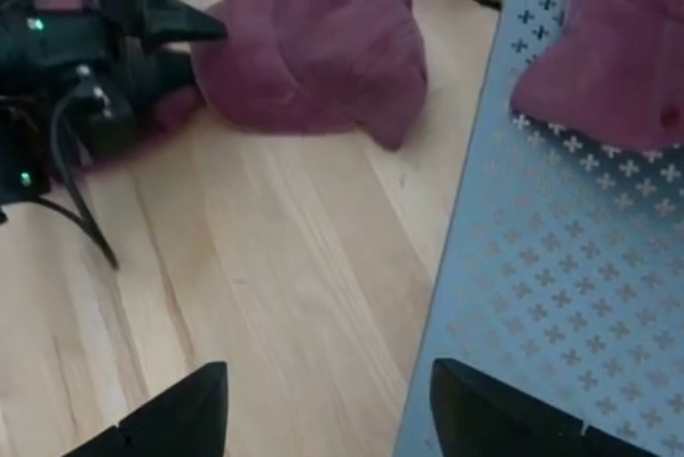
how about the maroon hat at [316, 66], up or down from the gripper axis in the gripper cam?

up

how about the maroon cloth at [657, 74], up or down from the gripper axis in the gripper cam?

up

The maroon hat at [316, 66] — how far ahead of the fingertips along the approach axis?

around 12.3 inches

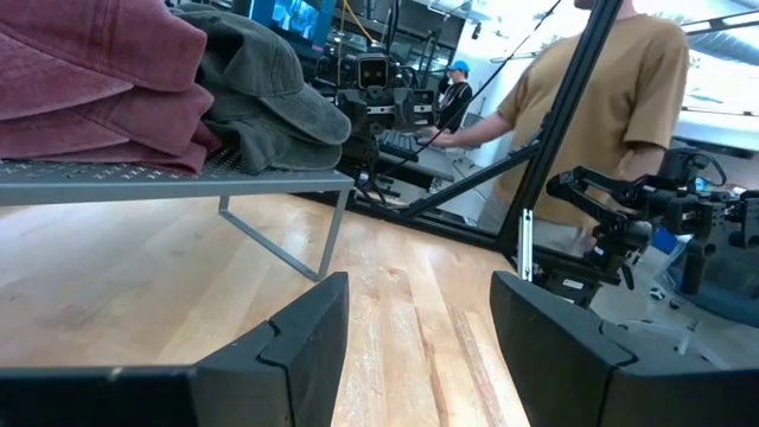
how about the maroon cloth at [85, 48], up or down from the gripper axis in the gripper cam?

up

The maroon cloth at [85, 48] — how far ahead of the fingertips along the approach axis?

around 6.4 inches

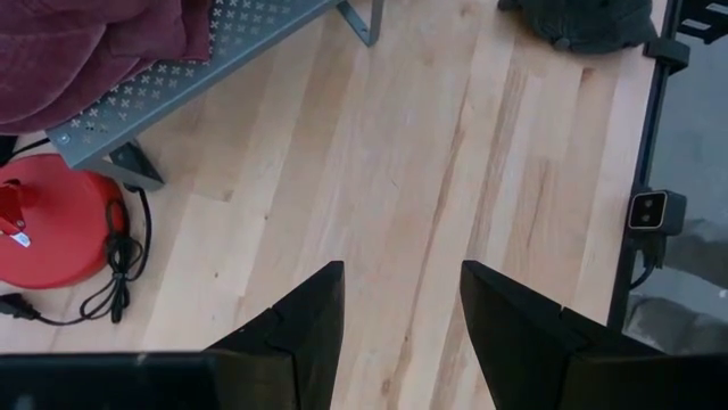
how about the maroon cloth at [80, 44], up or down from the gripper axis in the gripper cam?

up

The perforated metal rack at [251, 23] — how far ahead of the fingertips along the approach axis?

around 9.9 inches

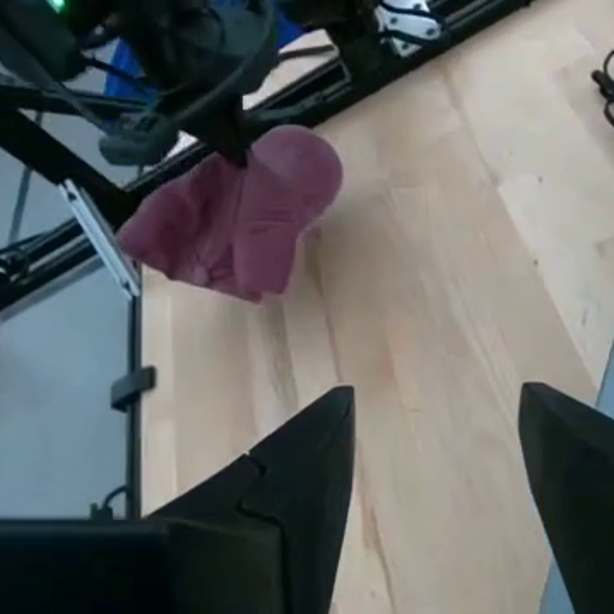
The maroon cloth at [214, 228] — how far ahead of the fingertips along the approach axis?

around 15.9 inches

